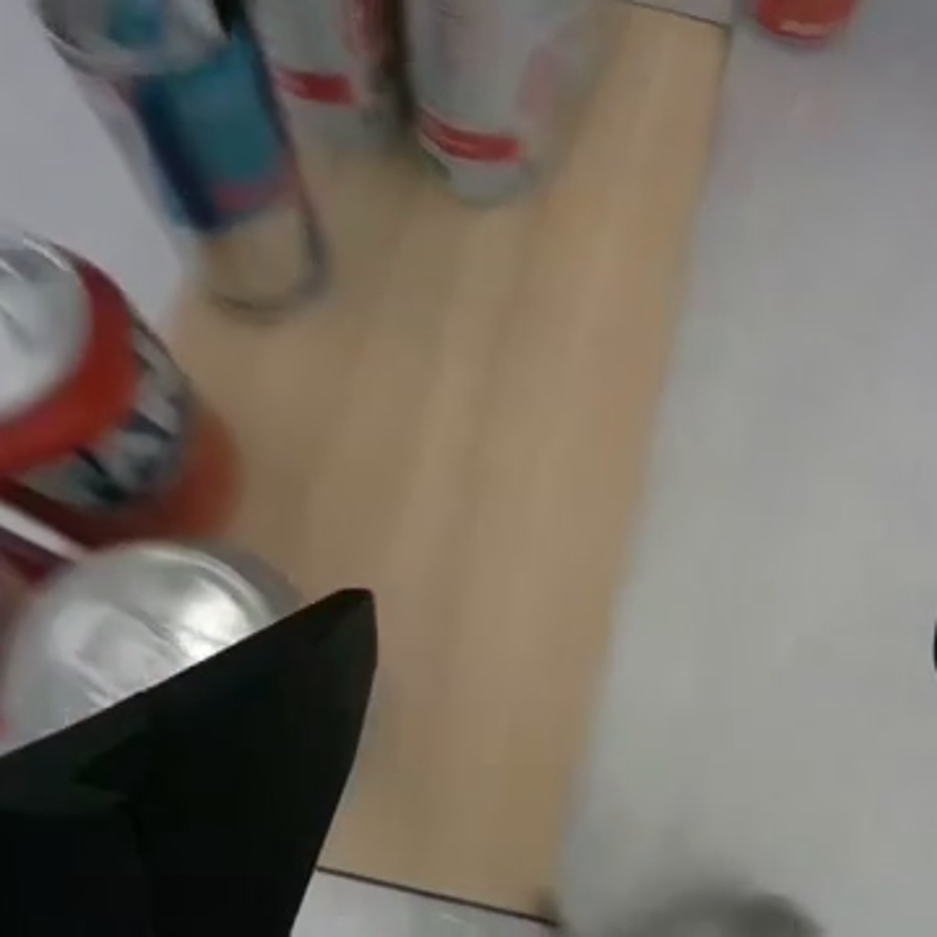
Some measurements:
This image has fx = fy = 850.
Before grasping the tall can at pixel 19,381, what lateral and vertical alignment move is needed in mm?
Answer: 139 to the left and 10 up
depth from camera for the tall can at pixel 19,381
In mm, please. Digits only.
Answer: 195
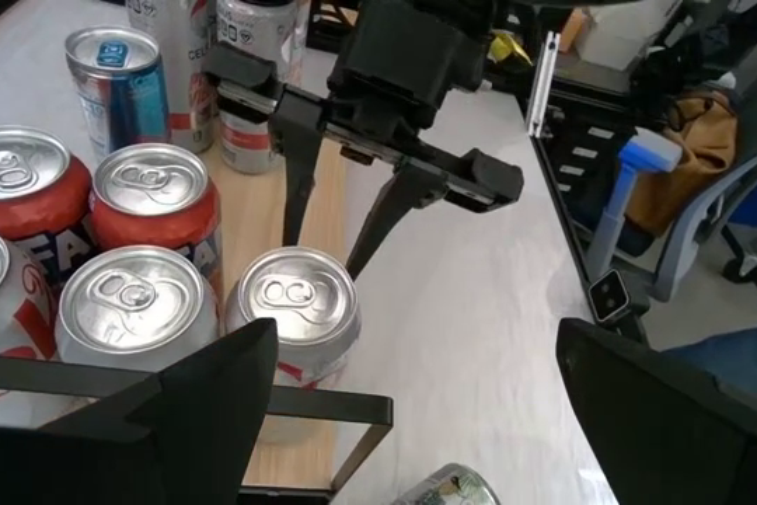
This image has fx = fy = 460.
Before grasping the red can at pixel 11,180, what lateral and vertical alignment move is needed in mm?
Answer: 182 to the left and 17 up
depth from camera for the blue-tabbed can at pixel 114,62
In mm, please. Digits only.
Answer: 266
